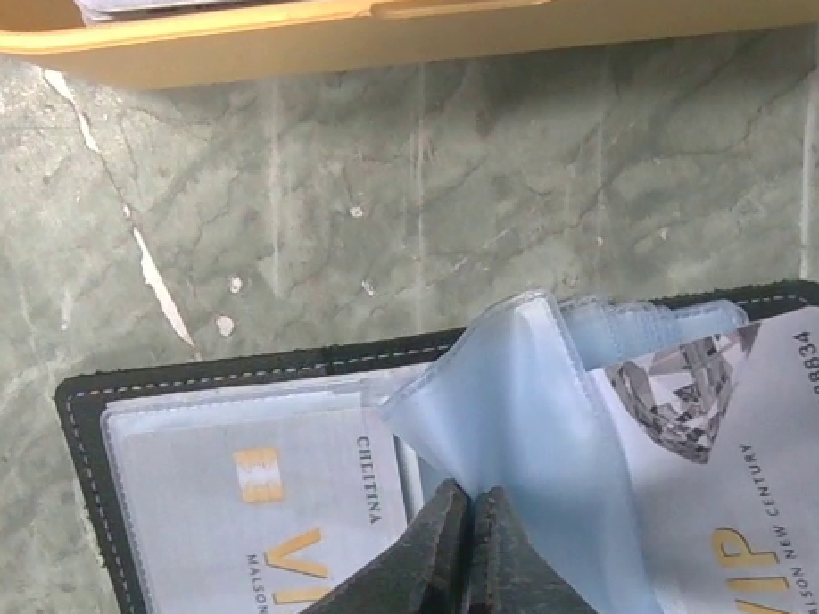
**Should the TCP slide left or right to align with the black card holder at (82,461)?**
I'd say left.

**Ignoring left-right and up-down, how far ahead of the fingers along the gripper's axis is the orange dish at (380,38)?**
Close to 3.7 cm.

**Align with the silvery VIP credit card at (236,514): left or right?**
For the silvery VIP credit card at (236,514), it's left.

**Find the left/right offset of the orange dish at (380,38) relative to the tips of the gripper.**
Roughly 1.4 cm left.

